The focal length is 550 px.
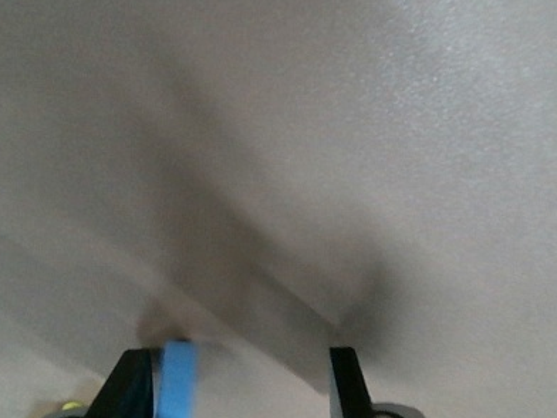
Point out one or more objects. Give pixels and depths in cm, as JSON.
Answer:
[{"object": "blue letter", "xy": [174, 405], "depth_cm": 14.8}]

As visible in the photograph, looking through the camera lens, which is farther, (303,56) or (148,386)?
(148,386)

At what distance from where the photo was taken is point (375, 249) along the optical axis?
0.472ft

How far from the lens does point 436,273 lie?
0.147 meters

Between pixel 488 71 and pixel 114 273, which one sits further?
pixel 114 273

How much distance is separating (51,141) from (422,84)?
0.090 metres

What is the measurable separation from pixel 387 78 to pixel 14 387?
135 millimetres

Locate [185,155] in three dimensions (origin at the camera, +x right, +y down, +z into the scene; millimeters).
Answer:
(-23, -13, 134)

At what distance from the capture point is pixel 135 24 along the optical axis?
0.402 ft

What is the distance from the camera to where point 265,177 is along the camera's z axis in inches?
5.37

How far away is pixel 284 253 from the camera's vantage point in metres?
0.144

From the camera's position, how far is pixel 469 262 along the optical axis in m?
0.145

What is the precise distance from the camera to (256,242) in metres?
0.143

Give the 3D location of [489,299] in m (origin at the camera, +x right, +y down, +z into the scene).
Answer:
(0.057, 0.024, 0.149)

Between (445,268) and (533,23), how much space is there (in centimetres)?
6.4

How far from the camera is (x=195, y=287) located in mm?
148

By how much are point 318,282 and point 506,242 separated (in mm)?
50

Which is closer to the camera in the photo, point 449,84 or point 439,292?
point 449,84
